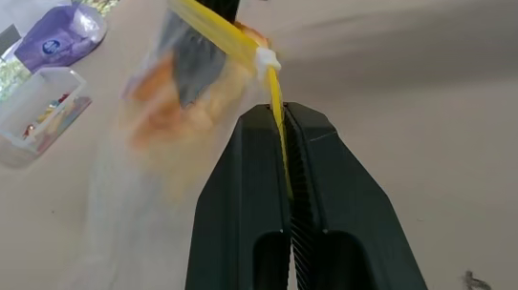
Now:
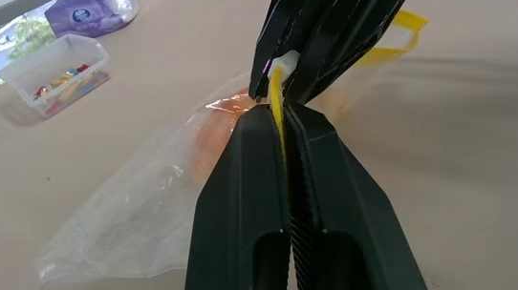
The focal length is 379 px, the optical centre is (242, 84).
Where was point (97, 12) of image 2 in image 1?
[67, 40]
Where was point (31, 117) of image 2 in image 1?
[24, 158]
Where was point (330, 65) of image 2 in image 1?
moved
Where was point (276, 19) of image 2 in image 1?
moved
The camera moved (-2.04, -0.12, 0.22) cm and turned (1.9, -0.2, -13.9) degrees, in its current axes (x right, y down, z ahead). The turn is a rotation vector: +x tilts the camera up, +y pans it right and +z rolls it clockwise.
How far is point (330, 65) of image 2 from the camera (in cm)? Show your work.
Match in image 1: it moved, so can't triangulate
Depth by eye ~ 10.9 cm
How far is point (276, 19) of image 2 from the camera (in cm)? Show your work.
Match in image 1: it moved, so can't triangulate
Depth by eye ~ 12.0 cm
